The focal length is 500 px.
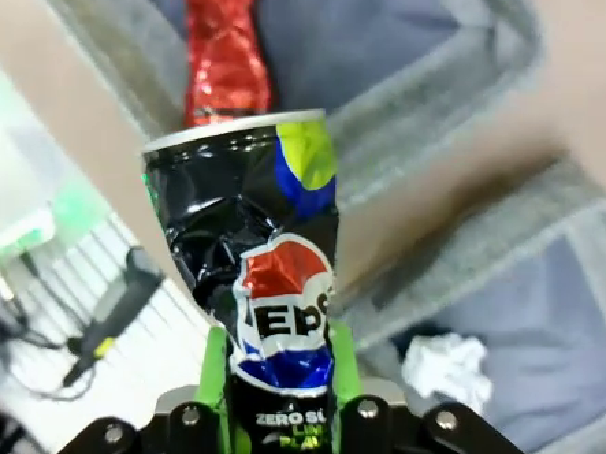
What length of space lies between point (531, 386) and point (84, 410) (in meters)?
0.61

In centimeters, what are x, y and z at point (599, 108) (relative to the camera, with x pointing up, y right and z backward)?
(8.3, 21.3, -30.8)

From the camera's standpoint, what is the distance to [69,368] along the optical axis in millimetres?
630

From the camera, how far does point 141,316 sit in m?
0.59

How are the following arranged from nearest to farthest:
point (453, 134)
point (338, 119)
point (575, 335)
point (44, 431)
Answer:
point (453, 134) → point (338, 119) → point (575, 335) → point (44, 431)

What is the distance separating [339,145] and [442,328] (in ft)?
0.53

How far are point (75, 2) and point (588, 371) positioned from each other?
49.2cm

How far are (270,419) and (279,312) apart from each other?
0.091 ft

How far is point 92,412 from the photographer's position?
666mm

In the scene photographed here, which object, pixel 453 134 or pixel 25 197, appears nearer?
pixel 453 134

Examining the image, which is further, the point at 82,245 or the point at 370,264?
the point at 82,245

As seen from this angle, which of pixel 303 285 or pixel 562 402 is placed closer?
pixel 303 285

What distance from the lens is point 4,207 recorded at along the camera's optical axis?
0.46m

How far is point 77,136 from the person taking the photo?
0.36m

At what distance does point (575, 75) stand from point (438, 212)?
141 mm

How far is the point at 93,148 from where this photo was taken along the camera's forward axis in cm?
36.6

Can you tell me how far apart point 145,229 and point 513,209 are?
0.27m

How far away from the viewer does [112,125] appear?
1.174 feet

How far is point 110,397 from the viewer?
0.65 meters

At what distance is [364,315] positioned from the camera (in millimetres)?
341

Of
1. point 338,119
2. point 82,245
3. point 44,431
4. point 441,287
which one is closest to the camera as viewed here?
point 441,287

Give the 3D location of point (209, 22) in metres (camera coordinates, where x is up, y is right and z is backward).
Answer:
(0.121, -0.053, -0.277)

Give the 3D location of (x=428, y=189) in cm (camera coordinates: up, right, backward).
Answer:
(2.6, 8.8, -34.5)
